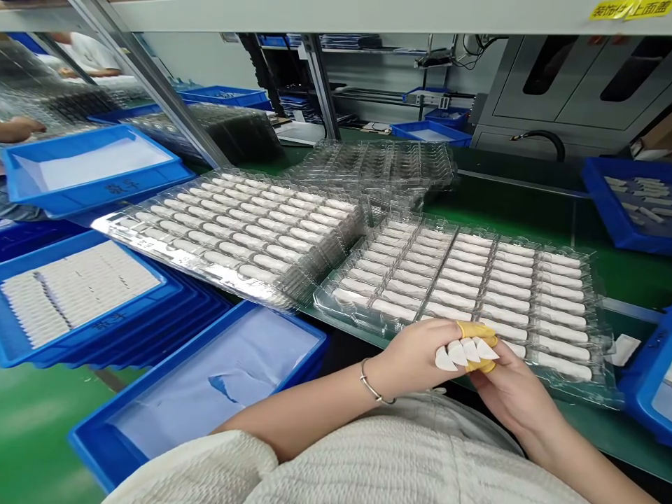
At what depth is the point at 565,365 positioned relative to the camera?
25.5 cm

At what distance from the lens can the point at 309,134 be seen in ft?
4.799

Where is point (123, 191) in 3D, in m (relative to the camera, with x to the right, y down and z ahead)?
(-0.606, -0.242, 0.834)

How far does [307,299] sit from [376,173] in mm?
538

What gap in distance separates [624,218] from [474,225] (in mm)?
425

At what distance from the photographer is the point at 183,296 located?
97.6 centimetres

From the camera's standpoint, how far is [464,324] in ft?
0.710

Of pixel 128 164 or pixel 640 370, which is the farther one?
pixel 128 164

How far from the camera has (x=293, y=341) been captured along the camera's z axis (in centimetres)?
81.0

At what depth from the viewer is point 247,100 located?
168.6cm

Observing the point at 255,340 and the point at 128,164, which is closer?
the point at 255,340

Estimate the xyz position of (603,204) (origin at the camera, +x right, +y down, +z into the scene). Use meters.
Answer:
(0.782, -0.186, 0.468)

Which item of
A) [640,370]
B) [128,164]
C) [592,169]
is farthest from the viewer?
[128,164]

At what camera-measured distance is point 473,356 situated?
0.184 meters

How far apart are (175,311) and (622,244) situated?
1458 millimetres

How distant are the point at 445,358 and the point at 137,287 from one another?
3.724 feet

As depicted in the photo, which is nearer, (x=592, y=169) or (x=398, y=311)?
(x=398, y=311)

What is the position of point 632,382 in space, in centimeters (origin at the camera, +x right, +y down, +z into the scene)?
(43.3, 25.8, 22.4)

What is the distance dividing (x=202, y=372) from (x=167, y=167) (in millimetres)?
879

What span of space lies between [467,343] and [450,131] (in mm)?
2081

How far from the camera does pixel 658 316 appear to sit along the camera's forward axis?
0.300 meters

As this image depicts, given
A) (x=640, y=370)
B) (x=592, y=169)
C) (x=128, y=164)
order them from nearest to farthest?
(x=640, y=370)
(x=592, y=169)
(x=128, y=164)

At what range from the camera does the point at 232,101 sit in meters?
1.684
